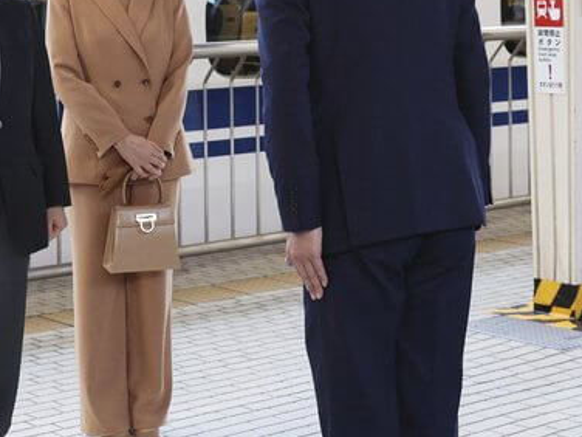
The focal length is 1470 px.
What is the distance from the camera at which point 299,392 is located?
19.2ft

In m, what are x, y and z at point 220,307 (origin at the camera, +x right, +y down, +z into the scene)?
(-0.36, 0.45, 7.47)

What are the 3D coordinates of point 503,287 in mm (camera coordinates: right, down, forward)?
(1129, 365, 7793)

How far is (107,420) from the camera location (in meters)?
5.09

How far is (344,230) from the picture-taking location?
3.36 m

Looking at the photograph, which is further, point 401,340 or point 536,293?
point 536,293

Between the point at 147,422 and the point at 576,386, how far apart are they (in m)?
1.75

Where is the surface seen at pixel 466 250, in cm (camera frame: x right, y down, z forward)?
(42, 8, 353)

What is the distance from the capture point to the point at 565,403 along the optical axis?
556 centimetres

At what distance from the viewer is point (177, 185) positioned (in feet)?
17.3

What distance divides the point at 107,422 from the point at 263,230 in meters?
3.65

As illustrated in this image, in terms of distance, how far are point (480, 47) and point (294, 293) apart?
4269mm

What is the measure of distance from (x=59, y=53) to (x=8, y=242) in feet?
2.64

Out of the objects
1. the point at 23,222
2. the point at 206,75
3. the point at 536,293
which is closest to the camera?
the point at 23,222

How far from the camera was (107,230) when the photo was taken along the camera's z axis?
5.09 m

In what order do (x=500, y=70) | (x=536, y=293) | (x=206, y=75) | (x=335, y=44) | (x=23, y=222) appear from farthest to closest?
(x=500, y=70)
(x=206, y=75)
(x=536, y=293)
(x=23, y=222)
(x=335, y=44)

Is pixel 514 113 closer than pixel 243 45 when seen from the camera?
No

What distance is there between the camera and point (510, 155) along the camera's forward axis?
384 inches

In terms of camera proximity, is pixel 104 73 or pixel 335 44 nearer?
pixel 335 44

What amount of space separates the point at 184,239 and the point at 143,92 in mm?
3288

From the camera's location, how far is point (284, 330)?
694 cm

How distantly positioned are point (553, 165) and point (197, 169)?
7.81ft

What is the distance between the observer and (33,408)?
5708 mm
